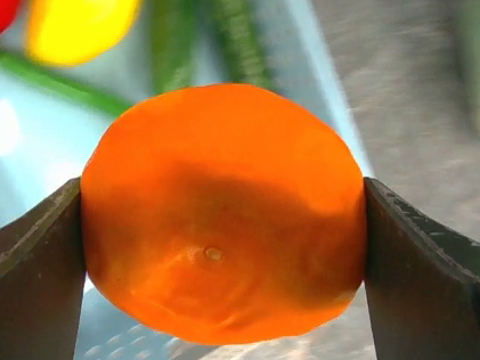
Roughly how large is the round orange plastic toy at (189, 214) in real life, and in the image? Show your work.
True size ~ 7.1 cm
Endpoints: (82, 219), (365, 208)
Apparent size = sqrt((365 - 82)**2 + (219 - 208)**2) = 283 px
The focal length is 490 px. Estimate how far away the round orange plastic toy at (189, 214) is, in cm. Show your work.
Distance from the camera = focal length * true size / apparent size = 490 * 7.1 / 283 = 12.3 cm
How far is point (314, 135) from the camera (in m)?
0.124
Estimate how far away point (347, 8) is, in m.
0.364
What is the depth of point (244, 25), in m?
0.301
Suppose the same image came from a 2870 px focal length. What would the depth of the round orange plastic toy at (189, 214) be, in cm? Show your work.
Distance from the camera = focal length * true size / apparent size = 2870 * 7.1 / 283 = 72.0 cm
